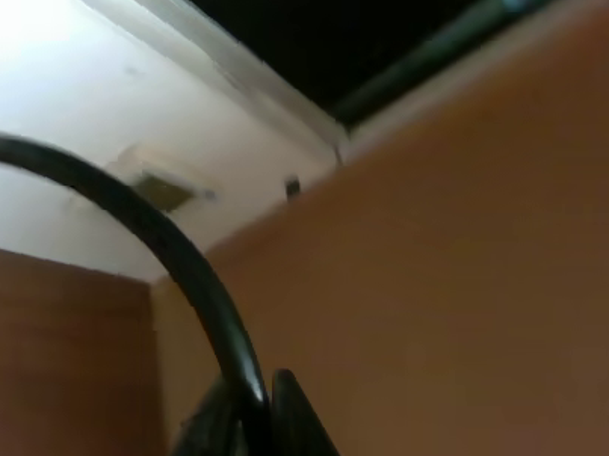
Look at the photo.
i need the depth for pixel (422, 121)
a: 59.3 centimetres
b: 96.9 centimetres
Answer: a: 59.3 centimetres
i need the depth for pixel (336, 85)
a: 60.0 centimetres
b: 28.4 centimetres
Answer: a: 60.0 centimetres
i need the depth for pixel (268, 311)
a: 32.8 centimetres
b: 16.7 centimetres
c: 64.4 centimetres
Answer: c: 64.4 centimetres
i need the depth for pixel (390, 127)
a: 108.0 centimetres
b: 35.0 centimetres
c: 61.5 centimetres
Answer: c: 61.5 centimetres
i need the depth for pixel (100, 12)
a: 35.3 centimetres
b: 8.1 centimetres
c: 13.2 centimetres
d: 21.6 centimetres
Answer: a: 35.3 centimetres
